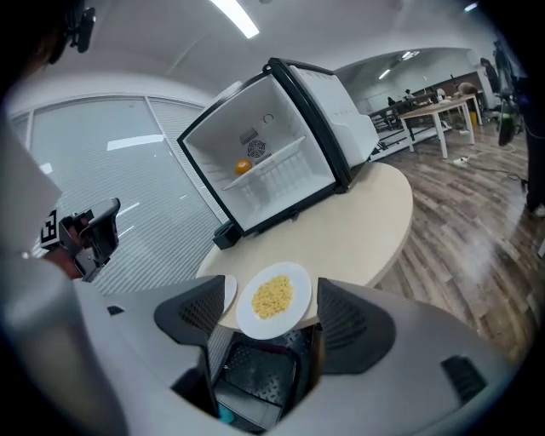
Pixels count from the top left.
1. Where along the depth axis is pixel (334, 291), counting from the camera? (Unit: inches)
It's roughly 2.6 inches from the lens.
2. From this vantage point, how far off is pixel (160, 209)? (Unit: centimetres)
That's 71.7 centimetres.
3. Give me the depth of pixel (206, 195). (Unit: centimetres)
107.8 centimetres.
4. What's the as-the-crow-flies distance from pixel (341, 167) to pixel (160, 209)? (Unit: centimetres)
I'd say 105.2 centimetres.
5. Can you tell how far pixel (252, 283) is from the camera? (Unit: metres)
Pixel (252, 283) sits about 0.263 metres away.
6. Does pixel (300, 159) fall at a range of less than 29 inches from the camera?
yes
